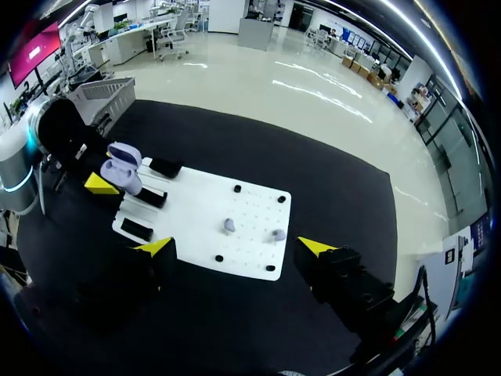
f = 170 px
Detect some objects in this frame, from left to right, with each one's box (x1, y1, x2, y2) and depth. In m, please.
- white pegboard: [113, 158, 291, 280]; 0.257 m
- cardboard box: [341, 56, 353, 68]; 3.246 m

